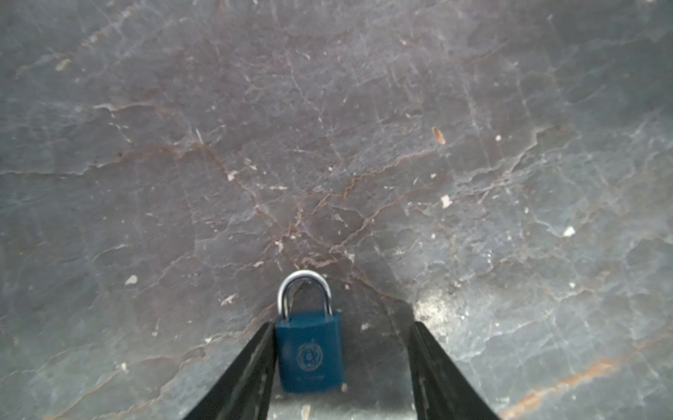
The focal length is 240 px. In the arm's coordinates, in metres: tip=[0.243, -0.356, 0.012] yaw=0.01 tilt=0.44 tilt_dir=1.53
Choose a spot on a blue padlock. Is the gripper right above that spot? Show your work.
Blue padlock: at (309, 352)
Where the gripper would land: (338, 338)
Offset right in the picture ≈ -0.011 m
Offset up in the picture ≈ -0.002 m
Picture right, in the arm's axes = (cos(yaw), sin(yaw)) = (cos(0.01), sin(0.01)) = (1.000, 0.010)
Picture up, in the arm's axes = (-sin(yaw), cos(yaw)) = (-0.010, 1.000)
Move = offset right * picture right + offset up * picture up = -0.011 * (1.000, 0.010) + (-0.002) * (-0.010, 1.000) = (-0.011, -0.002) m
New position = tip + move = (0.243, -0.356) + (-0.011, -0.002) = (0.232, -0.358) m
Length of the move = sqrt((-0.011)^2 + (-0.002)^2) = 0.011 m
Lined up (within 0.02 m)? 0.011 < 0.02, so yes
